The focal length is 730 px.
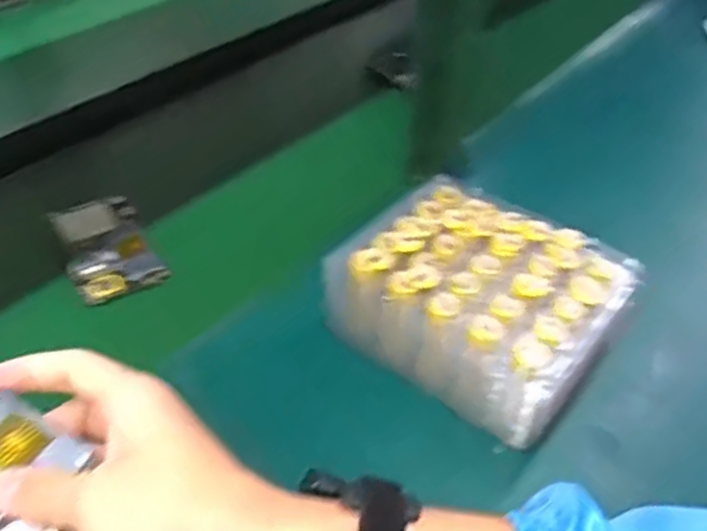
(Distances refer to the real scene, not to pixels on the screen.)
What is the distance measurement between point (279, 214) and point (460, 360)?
299 mm

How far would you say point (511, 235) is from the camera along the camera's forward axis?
51.3 centimetres

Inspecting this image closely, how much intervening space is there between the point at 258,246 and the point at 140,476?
41.1 cm

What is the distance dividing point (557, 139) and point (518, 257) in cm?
25.8

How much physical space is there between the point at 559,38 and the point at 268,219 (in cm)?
109.6

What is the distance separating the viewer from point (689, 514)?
34.1 centimetres

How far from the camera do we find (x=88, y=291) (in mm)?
575

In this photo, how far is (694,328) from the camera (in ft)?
1.905

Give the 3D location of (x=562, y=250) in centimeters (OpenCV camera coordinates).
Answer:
(14.5, -1.0, 50.3)

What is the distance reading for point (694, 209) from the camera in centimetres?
63.6

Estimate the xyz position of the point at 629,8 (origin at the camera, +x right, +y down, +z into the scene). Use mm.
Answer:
(552, -514, 1443)

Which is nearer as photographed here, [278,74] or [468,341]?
[468,341]

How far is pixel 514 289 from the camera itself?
47.8cm

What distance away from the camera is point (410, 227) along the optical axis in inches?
20.23

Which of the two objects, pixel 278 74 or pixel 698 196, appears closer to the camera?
pixel 698 196

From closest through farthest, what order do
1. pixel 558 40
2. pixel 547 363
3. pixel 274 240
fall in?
pixel 547 363 < pixel 274 240 < pixel 558 40

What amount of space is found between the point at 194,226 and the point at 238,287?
71 millimetres

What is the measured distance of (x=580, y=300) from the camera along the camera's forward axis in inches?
18.61

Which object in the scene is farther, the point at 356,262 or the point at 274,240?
the point at 274,240

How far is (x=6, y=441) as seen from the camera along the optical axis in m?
0.347

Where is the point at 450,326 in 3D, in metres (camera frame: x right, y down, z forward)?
(0.062, 0.039, 0.461)

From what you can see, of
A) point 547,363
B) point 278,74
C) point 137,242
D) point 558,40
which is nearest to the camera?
point 547,363

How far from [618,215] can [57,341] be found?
0.513 metres
